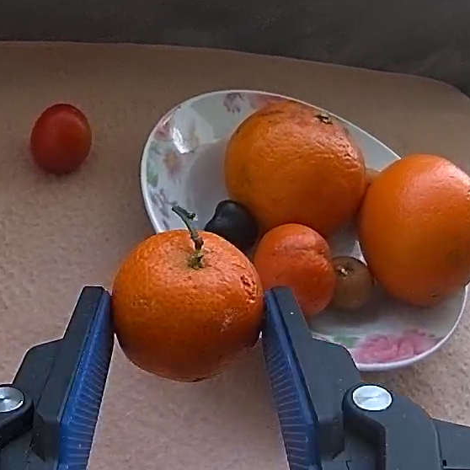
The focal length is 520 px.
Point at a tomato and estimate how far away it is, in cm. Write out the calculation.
Position in the image: (60, 137)
Opposite edges: (60, 104), (60, 173)
Apparent size = 173 - 104 = 69 px
Physical size ≈ 3.3 cm
Distance from the camera = focal length * physical size / apparent size = 520 * 3.3 / 69 = 24.9 cm
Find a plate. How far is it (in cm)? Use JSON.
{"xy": [387, 335], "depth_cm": 20.8}
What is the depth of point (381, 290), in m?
0.233
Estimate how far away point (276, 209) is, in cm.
22.7
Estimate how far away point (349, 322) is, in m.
0.222
